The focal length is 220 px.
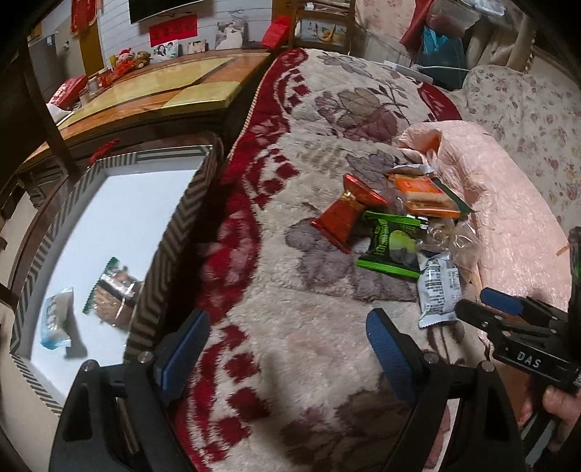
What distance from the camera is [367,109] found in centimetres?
35.6

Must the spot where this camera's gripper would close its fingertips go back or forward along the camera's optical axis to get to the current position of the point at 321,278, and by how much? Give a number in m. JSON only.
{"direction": "forward", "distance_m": 0.059}

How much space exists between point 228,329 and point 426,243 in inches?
8.68

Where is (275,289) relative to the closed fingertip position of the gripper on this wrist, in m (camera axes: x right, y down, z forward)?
(-0.011, 0.000, 0.063)

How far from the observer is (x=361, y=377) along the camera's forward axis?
6.12 inches

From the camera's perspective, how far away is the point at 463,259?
18.7cm

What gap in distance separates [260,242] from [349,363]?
13.9cm

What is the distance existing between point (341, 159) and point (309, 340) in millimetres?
256

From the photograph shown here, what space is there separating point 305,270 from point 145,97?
0.705 metres

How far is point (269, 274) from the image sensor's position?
196 mm

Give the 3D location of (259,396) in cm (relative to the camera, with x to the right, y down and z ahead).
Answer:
(-2.2, 11.5, 14.7)

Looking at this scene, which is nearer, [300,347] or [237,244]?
[300,347]

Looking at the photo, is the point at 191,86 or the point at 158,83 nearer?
the point at 191,86

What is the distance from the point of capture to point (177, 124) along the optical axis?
0.439m

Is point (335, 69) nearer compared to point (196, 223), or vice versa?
point (196, 223)

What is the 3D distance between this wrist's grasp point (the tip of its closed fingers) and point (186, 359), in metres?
0.068

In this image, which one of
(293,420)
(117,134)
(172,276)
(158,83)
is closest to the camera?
(293,420)

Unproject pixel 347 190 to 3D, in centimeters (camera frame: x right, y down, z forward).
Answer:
(5.8, -5.8, 20.5)

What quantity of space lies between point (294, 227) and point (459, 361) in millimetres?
240

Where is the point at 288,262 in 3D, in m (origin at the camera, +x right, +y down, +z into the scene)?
(0.001, 0.011, 0.200)

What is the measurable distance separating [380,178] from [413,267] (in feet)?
0.552

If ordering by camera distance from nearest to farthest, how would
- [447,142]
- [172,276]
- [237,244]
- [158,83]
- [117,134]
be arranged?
[172,276] < [237,244] < [447,142] < [117,134] < [158,83]

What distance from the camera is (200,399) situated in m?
0.144

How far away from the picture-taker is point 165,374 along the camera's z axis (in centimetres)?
6.2

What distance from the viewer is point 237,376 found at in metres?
0.156

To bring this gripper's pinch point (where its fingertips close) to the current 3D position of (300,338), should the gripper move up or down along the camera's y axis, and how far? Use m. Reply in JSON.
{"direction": "down", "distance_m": 0.038}

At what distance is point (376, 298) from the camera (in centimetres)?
19.0
